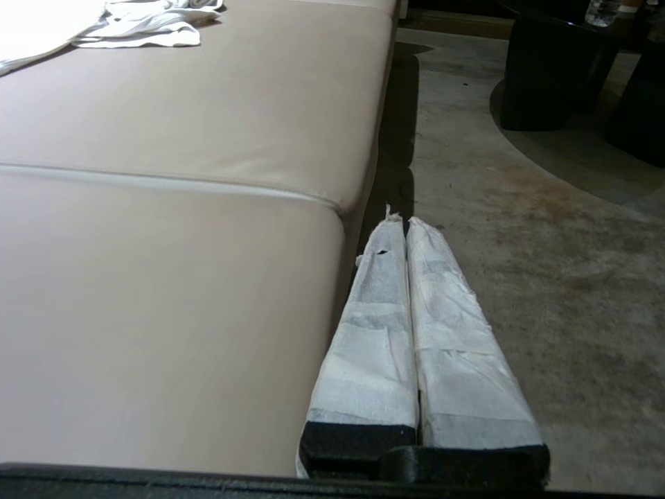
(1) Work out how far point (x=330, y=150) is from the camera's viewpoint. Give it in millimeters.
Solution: 580 millimeters
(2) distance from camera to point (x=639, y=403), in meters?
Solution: 0.789 meters
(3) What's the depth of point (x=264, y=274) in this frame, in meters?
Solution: 0.429 meters
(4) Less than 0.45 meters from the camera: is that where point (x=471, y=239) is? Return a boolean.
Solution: False
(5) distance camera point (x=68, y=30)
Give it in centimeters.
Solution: 78.0 centimeters
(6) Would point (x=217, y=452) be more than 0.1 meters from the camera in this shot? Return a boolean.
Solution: True
